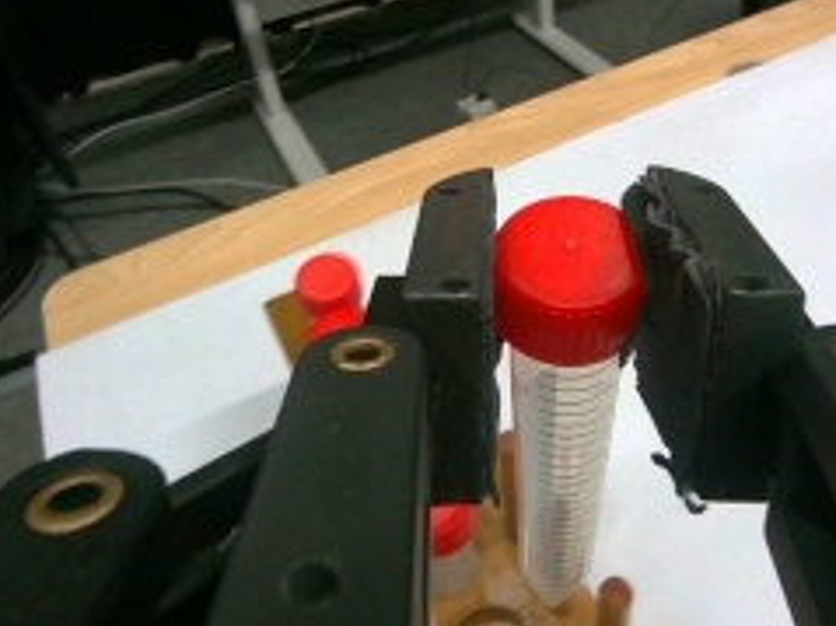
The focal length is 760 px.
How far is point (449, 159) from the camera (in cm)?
56.8
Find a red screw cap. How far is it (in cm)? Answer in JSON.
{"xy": [571, 278], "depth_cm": 8.7}
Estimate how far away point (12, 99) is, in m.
1.376
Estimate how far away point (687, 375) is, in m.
0.080
